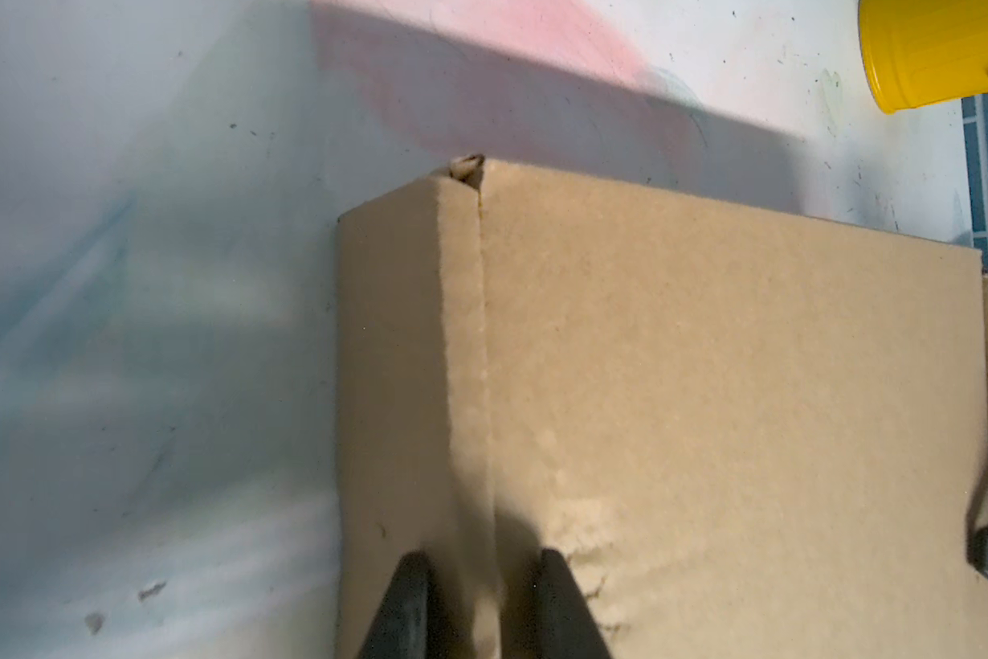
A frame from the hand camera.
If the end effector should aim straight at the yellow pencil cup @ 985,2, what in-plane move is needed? right by 31.8 cm; up by 7.2 cm
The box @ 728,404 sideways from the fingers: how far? right by 6.2 cm
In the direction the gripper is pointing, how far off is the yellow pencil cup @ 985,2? 30.0 cm
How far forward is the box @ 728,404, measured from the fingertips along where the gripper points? 3.9 cm
